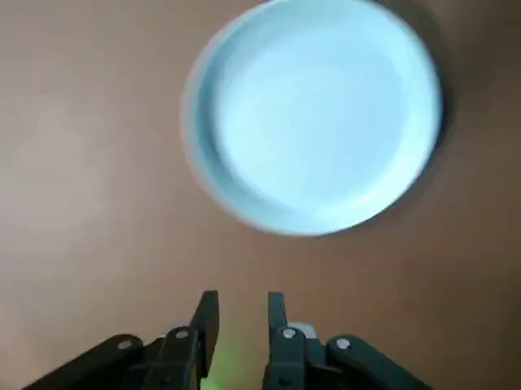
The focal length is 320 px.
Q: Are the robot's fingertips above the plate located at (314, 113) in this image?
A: no
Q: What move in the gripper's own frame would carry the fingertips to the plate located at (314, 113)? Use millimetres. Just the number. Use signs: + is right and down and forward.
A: (49, -107, 97)
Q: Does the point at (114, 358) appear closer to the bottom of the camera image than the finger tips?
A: yes
